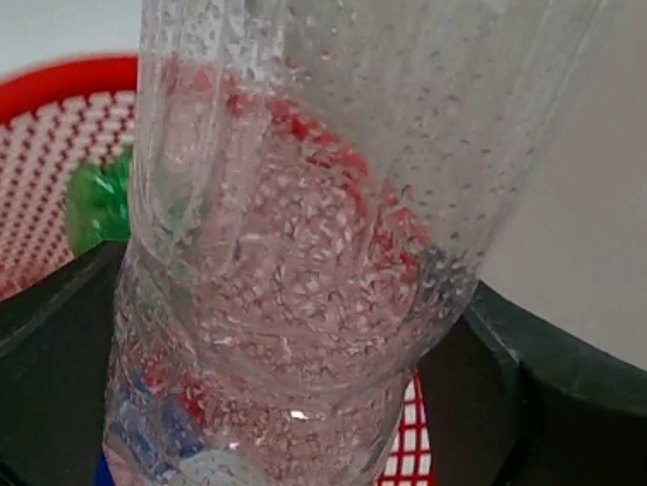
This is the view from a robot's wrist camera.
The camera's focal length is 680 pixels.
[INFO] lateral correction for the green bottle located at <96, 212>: left
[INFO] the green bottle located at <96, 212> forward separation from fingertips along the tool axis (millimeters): 105
